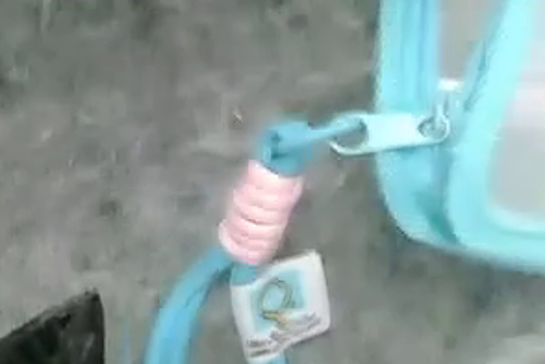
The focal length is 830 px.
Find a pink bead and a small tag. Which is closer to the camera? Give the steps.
Pink bead: pixel (256, 208), depth ≈ 23.3 cm
Small tag: pixel (282, 301), depth ≈ 25.7 cm
Compare the depths: 23.3 < 25.7
Closer to the camera: pink bead
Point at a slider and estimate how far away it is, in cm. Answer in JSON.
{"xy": [392, 130], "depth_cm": 21.7}
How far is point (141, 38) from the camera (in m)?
0.249
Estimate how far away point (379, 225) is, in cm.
26.9
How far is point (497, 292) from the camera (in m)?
0.280
